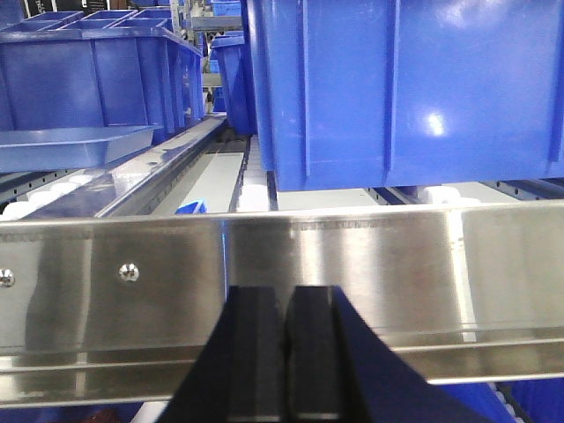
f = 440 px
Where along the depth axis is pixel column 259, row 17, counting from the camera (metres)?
0.324
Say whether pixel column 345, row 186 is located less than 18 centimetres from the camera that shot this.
no
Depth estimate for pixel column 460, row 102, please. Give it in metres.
0.335
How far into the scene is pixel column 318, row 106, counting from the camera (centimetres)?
34.1
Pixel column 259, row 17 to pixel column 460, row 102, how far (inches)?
6.5
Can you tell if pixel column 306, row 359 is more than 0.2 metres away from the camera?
no
